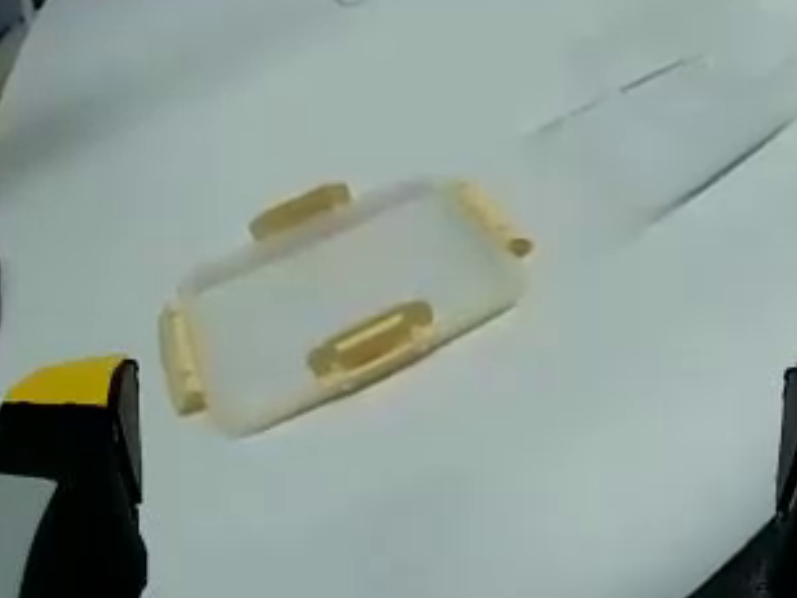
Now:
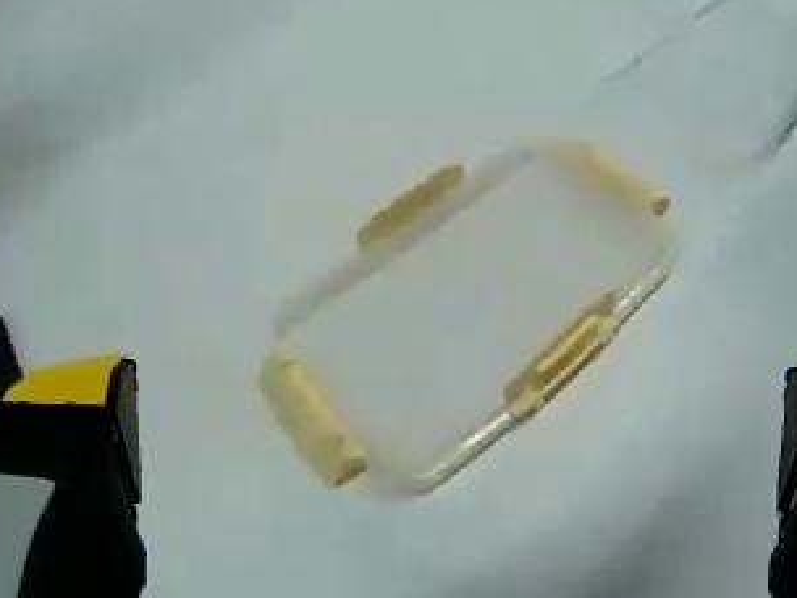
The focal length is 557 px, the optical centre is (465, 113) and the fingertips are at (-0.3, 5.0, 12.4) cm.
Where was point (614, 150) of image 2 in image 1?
[492, 193]
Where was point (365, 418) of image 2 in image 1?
[218, 371]
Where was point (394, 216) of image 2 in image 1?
[282, 217]
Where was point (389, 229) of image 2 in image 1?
[280, 227]
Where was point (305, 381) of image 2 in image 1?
[182, 329]
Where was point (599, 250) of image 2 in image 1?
[451, 274]
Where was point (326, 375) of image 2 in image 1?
[199, 330]
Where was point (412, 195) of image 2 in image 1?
[298, 202]
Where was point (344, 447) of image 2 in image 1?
[188, 381]
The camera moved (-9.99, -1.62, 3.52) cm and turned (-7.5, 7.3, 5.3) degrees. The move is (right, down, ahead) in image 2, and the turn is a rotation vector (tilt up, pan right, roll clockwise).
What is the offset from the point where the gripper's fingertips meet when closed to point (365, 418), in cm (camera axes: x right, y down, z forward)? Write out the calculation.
Same point in image 1: (218, 371)
Lens distortion: too large to triangulate
Depth ~ 20.3 cm
Right of the camera ~ -4.1 cm
Down from the camera ~ 12.6 cm
Offset = (right, down, depth) - fingertips = (-4.1, 12.6, 20.3) - (-0.3, 5.0, 12.4) = (-3.8, 7.6, 7.9) cm
Between the fingers? no
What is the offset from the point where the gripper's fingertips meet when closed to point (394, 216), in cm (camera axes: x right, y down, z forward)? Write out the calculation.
Same point in image 1: (282, 217)
Lens distortion: small
Corrected for the turn = (282, 217) rotated by (7.5, -7.3, -5.3) degrees = (211, 167)
Shift in x = 211 - 394 = -183 px
Pixels from centre = 211 - 465 = -254 px
Depth = (focal length * move right - pixels from centre * move ahead) / shift = (557 * (-9.99) - (-254) * 3.52) / (-183) = (-5564.43 - (-894.08)) / (-183) = -4670.35 / (-183) = 25.5 cm
Right of the camera = (x - centre x) * depth / focal length = (394 - 465) * 25.5 / 557 = -3.3 cm
Down from the camera = (y - centre y) * depth / focal length = (216 - 113) * 25.5 / 557 = 4.7 cm
Offset = (right, down, depth) - fingertips = (-3.3, 4.7, 25.5) - (-0.3, 5.0, 12.4) = (-3.0, -0.3, 13.1) cm
Between the fingers? no
